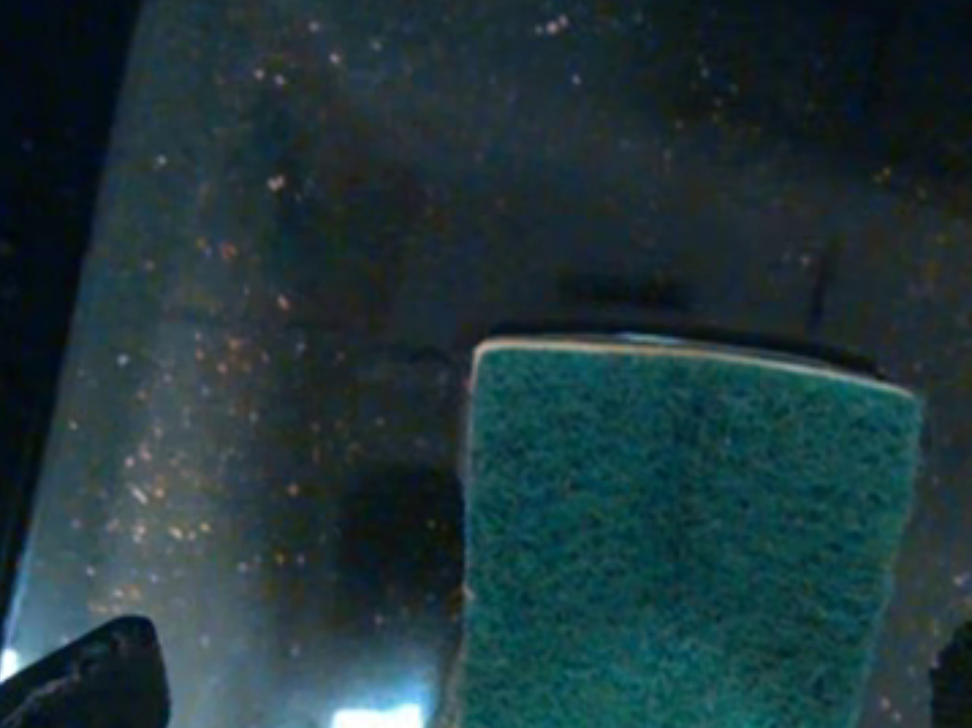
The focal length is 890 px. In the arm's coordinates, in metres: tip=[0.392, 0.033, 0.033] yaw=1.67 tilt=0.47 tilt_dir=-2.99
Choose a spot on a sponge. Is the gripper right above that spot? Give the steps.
Sponge: at (677, 577)
Spot straight below the gripper: (544, 636)
Offset right in the picture ≈ 0.016 m
Offset up in the picture ≈ 0.007 m
Picture right, in the arm's axes = (cos(yaw), sin(yaw)) = (cos(1.67), sin(1.67)) = (-0.099, 0.995)
Picture up, in the arm's axes = (-sin(yaw), cos(yaw)) = (-0.995, -0.099)
Move = offset right × picture right + offset up × picture up = 0.016 × (-0.099, 0.995) + 0.007 × (-0.995, -0.099) = (-0.009, 0.015) m
New position = tip + move = (0.392, 0.033) + (-0.009, 0.015) = (0.383, 0.048) m
Length of the move = √((-0.009)² + 0.015²) = 0.017 m
Lined up (within 0.02 m)? 0.017 < 0.02, so yes
